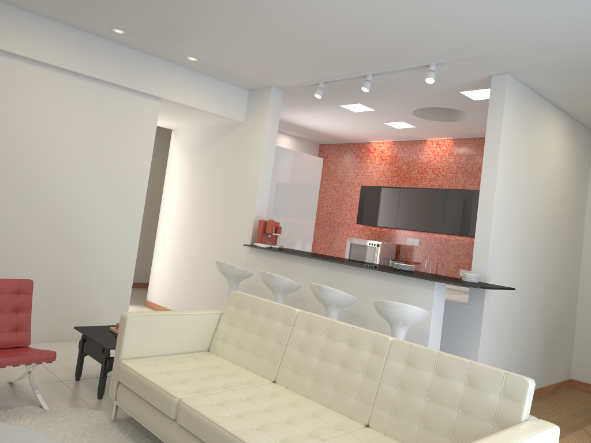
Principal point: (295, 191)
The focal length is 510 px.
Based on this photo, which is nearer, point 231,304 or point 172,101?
point 231,304

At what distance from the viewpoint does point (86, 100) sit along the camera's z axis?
536 centimetres

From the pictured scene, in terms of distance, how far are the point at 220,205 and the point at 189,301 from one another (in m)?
1.42

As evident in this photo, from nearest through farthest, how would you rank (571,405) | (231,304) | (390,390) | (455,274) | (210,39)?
(390,390) < (231,304) < (210,39) < (571,405) < (455,274)

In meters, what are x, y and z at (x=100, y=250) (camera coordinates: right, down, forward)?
(-2.11, 0.64, 5.52)

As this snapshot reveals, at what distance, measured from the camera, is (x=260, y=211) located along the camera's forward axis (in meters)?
6.30

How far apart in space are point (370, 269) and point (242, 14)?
2521mm

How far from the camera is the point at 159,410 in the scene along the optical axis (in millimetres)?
3043

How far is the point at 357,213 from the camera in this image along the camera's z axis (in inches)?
358

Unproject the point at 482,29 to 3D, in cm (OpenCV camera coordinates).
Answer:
(145, -126, 396)

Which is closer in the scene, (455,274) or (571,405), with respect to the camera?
(571,405)

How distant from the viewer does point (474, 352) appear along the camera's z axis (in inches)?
183

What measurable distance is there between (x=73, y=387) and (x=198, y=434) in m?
1.87

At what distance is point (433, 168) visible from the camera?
8.12m

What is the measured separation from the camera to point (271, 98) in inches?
250

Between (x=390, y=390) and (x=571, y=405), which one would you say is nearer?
(x=390, y=390)

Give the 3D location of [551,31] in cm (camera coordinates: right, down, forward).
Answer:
(193, -120, 384)

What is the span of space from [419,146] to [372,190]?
1.04 meters

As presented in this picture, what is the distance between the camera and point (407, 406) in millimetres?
2700

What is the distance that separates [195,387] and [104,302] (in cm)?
285

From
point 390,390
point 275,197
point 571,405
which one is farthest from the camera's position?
point 275,197

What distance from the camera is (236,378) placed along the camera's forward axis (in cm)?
338

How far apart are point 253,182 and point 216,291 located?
149 centimetres
